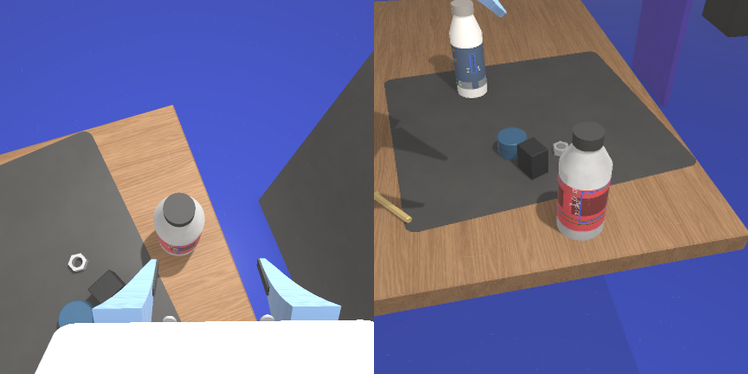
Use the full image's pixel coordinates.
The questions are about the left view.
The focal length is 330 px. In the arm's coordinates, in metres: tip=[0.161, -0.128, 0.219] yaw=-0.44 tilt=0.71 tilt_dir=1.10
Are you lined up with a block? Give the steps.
Block: at (107, 287)
Going straight down, the gripper lands at: (191, 285)
Offset right in the image ~ -0.095 m
Offset up in the image ~ -0.002 m
Image right, in the arm's axes = (cos(yaw), sin(yaw)) = (cos(-0.44), sin(-0.44)) = (0.905, -0.426)
Image up, in the arm's axes = (-sin(yaw), cos(yaw)) = (0.426, 0.905)
Move = offset right * image right + offset up * image up = -0.095 * (0.905, -0.426) + (-0.002) * (0.426, 0.905) = (-0.087, 0.039) m
New position = tip + move = (0.161, -0.128) + (-0.087, 0.039) = (0.074, -0.089) m
Distance to move = sqrt((-0.087)**2 + 0.039**2) = 0.095 m
Lined up (within 0.02 m)? 0.095 >= 0.02, so no
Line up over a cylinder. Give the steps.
Cylinder: at (76, 313)
Going straight down, the gripper lands at: (191, 285)
Offset right in the image ~ -0.129 m
Offset up in the image ~ -0.030 m
Image right, in the arm's axes = (cos(yaw), sin(yaw)) = (cos(-0.44), sin(-0.44)) = (0.905, -0.426)
Image up, in the arm's axes = (-sin(yaw), cos(yaw)) = (0.426, 0.905)
Move = offset right * image right + offset up * image up = -0.129 * (0.905, -0.426) + (-0.030) * (0.426, 0.905) = (-0.130, 0.028) m
New position = tip + move = (0.161, -0.128) + (-0.130, 0.028) = (0.031, -0.100) m
Distance to move = sqrt((-0.130)**2 + 0.028**2) = 0.133 m
Lined up before moving (within 0.02 m)? 0.133 >= 0.02, so no
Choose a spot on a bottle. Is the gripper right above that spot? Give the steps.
Bottle: at (179, 223)
Going straight down, the gripper lands at: (191, 285)
Offset right in the image ~ -0.015 m
Offset up in the image ~ 0.049 m
Image right, in the arm's axes = (cos(yaw), sin(yaw)) = (cos(-0.44), sin(-0.44)) = (0.905, -0.426)
Image up, in the arm's axes = (-sin(yaw), cos(yaw)) = (0.426, 0.905)
Move = offset right * image right + offset up * image up = -0.015 * (0.905, -0.426) + 0.049 * (0.426, 0.905) = (0.007, 0.051) m
New position = tip + move = (0.161, -0.128) + (0.007, 0.051) = (0.168, -0.077) m
Distance to move = sqrt(0.007**2 + 0.051**2) = 0.051 m
Lined up (within 0.02 m)? 0.051 >= 0.02, so no
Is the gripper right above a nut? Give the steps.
Nut: at (73, 260)
Going straight down, the gripper lands at: (191, 285)
Offset right in the image ~ -0.144 m
Offset up in the image ~ 0.031 m
Image right, in the arm's axes = (cos(yaw), sin(yaw)) = (cos(-0.44), sin(-0.44)) = (0.905, -0.426)
Image up, in the arm's axes = (-sin(yaw), cos(yaw)) = (0.426, 0.905)
Move = offset right * image right + offset up * image up = -0.144 * (0.905, -0.426) + 0.031 * (0.426, 0.905) = (-0.117, 0.089) m
New position = tip + move = (0.161, -0.128) + (-0.117, 0.089) = (0.044, -0.039) m
Distance to move = sqrt((-0.117)**2 + 0.089**2) = 0.147 m
Lined up (within 0.02 m)? 0.147 >= 0.02, so no
